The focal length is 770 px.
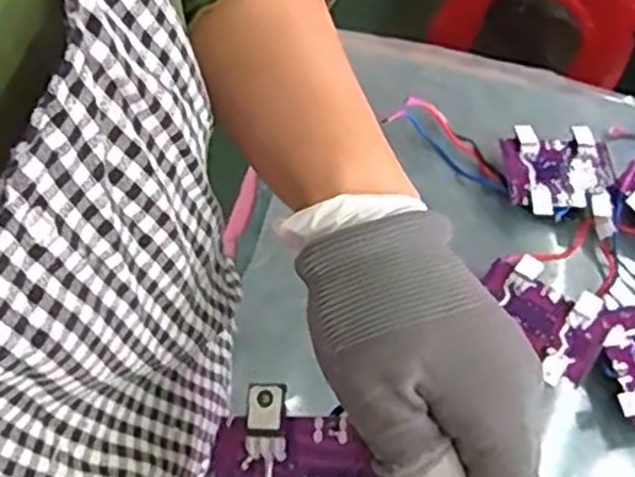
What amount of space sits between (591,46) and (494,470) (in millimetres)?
1287

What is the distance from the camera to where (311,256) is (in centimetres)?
28.2

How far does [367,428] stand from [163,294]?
0.276ft

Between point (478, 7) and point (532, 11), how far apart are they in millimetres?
397

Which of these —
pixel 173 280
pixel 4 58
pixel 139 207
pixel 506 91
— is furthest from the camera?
pixel 506 91

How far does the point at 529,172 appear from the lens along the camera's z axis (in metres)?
0.657

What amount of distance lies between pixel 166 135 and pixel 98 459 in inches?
4.70

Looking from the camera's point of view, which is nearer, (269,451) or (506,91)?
(269,451)

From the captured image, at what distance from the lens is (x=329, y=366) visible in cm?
27.3

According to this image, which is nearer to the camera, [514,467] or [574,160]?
[514,467]

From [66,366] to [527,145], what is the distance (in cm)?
52.8

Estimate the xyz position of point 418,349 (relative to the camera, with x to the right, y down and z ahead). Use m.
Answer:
(0.033, 0.037, 0.258)

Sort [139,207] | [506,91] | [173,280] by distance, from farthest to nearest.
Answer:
[506,91], [173,280], [139,207]

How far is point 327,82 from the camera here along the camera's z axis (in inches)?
12.52

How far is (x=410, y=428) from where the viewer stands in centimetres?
25.5

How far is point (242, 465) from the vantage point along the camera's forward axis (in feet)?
1.002

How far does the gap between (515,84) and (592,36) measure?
71.4 centimetres

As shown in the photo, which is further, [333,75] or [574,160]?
[574,160]

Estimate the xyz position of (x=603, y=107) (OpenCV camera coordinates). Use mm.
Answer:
(270, -124, 744)

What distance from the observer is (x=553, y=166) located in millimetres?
674

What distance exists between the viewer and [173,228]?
254 mm

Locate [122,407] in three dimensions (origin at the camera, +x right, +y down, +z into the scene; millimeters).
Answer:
(-75, 64, 290)

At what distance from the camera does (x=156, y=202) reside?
24.3cm
